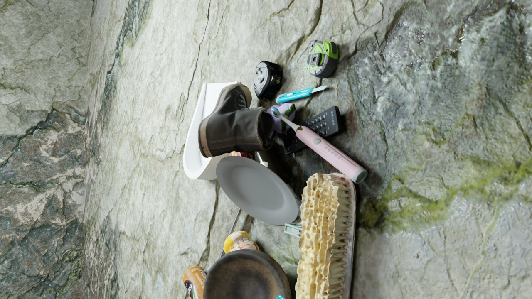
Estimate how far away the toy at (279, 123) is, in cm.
74.9
